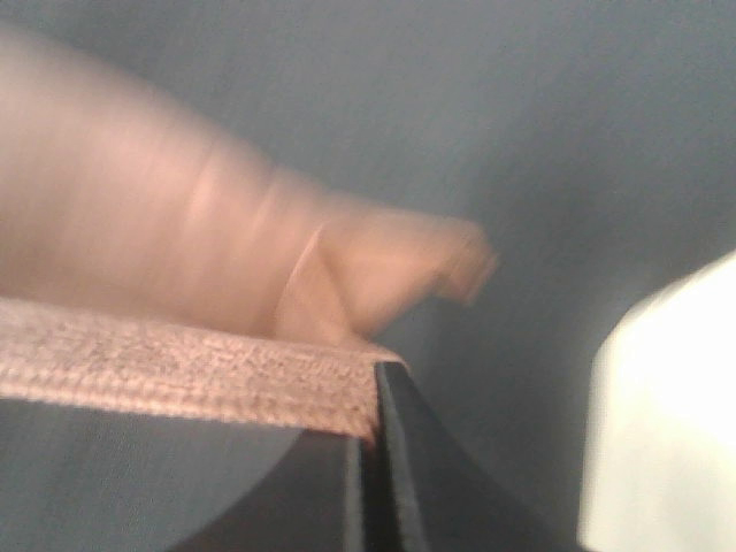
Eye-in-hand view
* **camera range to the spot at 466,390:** 29 cm
